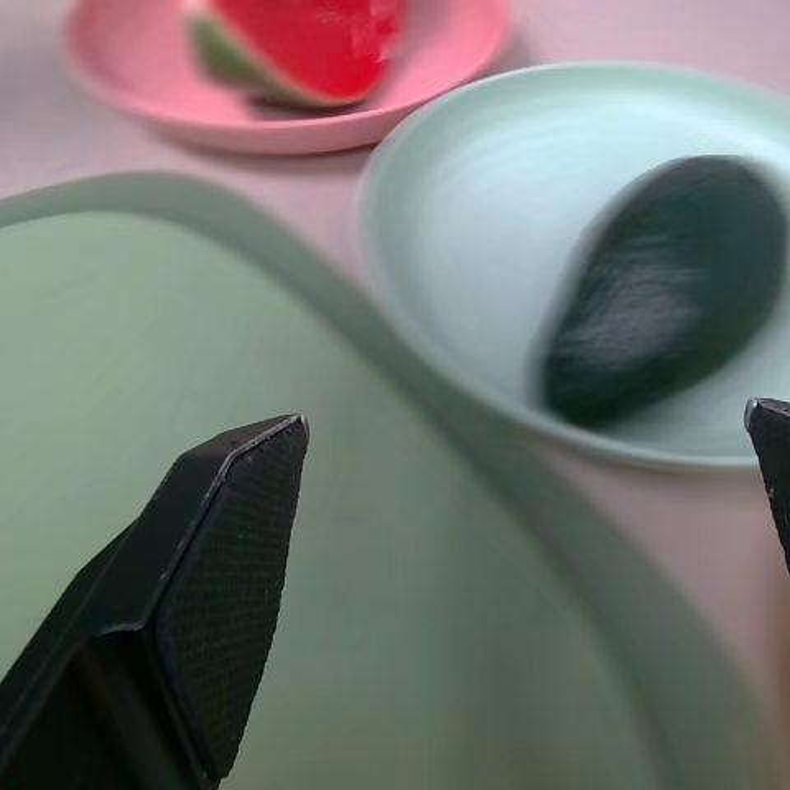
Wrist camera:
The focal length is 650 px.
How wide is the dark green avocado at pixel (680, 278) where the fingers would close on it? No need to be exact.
About 5 centimeters
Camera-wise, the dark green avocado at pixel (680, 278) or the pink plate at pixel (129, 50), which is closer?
The dark green avocado
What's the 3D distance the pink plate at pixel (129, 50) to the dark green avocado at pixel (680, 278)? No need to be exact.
About 27 centimeters
